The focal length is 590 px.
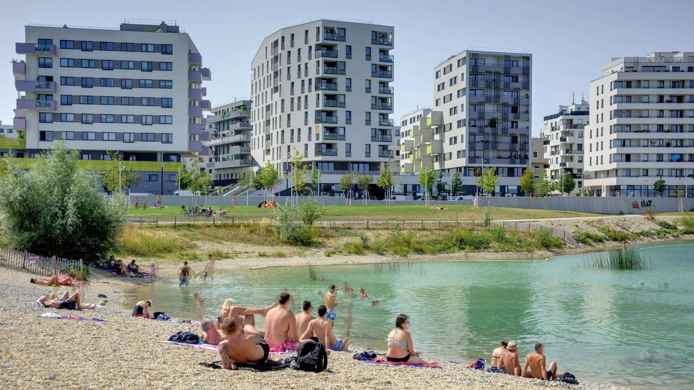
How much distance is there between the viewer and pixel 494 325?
71.2 feet

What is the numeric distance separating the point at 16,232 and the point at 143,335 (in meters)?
20.1

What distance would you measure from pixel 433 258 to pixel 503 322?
2532 cm

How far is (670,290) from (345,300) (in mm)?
17673

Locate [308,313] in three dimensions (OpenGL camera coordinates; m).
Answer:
(-0.97, -2.97, -14.94)

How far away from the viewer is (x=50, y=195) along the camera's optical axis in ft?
102

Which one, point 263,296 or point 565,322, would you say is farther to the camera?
point 263,296

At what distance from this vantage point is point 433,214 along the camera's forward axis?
212 feet

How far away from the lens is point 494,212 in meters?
65.9

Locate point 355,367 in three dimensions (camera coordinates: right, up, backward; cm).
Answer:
(18, -377, -1299)

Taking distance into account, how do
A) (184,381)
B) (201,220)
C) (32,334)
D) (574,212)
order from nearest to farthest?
(184,381) < (32,334) < (201,220) < (574,212)

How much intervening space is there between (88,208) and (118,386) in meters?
24.5

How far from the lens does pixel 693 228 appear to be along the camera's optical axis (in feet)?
220

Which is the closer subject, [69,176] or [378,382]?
[378,382]

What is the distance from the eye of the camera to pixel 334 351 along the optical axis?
1515 centimetres

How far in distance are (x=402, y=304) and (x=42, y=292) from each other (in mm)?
14289

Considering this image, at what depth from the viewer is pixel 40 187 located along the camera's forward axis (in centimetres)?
3084

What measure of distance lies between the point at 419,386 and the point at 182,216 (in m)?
40.5

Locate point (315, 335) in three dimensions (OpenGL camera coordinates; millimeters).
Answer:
(-792, -3569, -15125)

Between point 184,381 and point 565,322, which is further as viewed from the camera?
point 565,322

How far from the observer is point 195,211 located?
180 ft

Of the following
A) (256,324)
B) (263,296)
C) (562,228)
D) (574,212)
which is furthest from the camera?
(574,212)

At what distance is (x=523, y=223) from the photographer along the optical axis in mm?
57281
